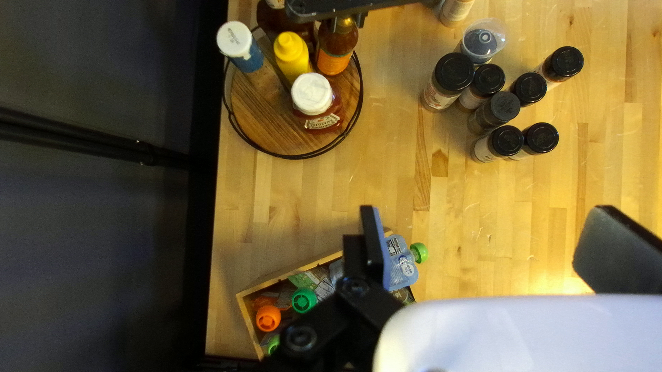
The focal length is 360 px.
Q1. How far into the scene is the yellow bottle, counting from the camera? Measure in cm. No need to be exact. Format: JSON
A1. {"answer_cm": 48}

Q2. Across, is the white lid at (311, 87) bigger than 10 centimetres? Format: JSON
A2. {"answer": false}

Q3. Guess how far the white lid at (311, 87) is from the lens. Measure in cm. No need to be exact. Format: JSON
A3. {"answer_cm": 47}

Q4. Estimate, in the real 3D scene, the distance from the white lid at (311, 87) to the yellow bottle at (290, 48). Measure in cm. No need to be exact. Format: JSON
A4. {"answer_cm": 6}

